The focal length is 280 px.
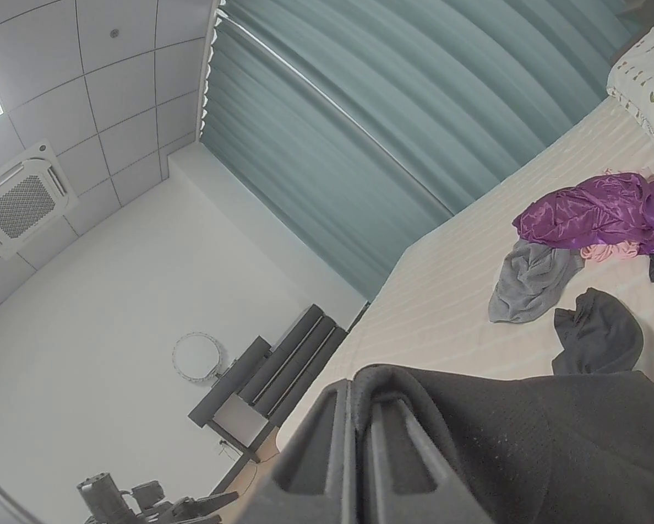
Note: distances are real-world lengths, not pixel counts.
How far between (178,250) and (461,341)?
3149 millimetres

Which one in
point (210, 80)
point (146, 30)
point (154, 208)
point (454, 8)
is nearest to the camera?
point (454, 8)

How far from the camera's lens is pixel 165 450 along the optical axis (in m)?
2.337

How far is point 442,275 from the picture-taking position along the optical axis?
1.079m

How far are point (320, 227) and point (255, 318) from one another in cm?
121.8

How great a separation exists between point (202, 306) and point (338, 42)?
2.738 metres

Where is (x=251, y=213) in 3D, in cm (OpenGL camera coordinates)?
(-85.0, 53.0, -311.9)

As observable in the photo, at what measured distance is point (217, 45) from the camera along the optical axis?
6.780ft

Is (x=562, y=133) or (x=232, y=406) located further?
(x=232, y=406)

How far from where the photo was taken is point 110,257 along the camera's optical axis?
2.753 m

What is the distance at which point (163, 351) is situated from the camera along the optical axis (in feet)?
8.730

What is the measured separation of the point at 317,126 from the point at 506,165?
1392 mm

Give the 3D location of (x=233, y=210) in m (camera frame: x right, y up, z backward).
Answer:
(-1.041, 0.557, -3.054)

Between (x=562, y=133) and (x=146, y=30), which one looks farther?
(x=146, y=30)

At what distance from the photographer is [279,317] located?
3.188 metres

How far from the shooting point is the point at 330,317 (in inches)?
121.14

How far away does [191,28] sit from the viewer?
5.943 ft

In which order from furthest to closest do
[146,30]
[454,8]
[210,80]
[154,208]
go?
1. [154,208]
2. [210,80]
3. [146,30]
4. [454,8]

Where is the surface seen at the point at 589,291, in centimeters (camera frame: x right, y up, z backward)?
(46.1, -6.2, -38.4)

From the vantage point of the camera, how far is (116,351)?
8.167 ft

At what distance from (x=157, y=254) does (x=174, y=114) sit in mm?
1514

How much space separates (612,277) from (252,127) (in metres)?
2.786

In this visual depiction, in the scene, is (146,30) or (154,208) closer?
(146,30)
